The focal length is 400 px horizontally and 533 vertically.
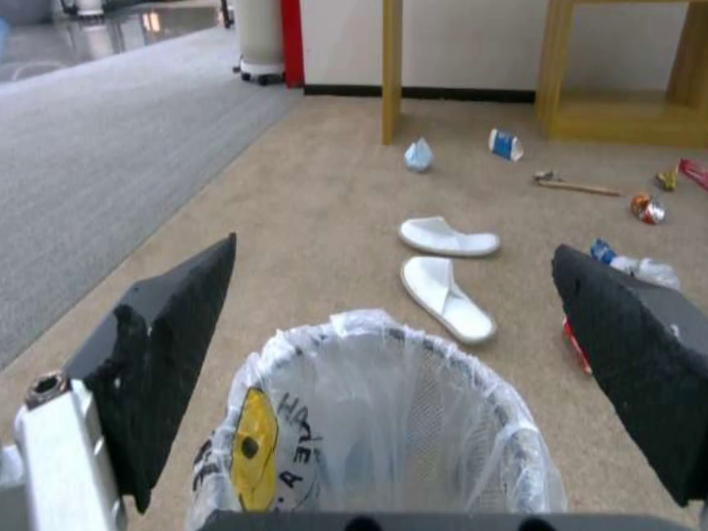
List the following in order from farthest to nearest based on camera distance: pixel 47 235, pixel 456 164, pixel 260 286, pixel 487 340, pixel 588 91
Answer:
pixel 588 91, pixel 456 164, pixel 47 235, pixel 260 286, pixel 487 340

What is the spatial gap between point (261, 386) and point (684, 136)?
5.753ft

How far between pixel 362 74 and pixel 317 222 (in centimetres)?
116.6

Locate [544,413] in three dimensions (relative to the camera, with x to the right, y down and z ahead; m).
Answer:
(0.311, 0.181, 0.628)

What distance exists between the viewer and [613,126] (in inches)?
57.53

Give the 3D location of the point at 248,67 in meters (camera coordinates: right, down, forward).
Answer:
(-0.637, -0.903, 2.381)

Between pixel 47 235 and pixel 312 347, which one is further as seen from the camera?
pixel 47 235

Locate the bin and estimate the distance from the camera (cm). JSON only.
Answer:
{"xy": [383, 417], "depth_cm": 38.9}

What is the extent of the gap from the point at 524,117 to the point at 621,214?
79.2 cm

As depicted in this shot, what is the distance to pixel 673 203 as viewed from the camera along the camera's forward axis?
1.107 m

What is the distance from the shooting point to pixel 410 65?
79.21 inches

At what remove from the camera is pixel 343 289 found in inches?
35.14

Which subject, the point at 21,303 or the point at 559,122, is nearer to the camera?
the point at 21,303

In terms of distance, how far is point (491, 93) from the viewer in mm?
1959

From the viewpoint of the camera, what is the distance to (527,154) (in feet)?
4.649

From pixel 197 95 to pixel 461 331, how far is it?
2.094m

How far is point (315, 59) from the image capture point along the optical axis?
6.877ft

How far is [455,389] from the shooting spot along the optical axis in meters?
0.342
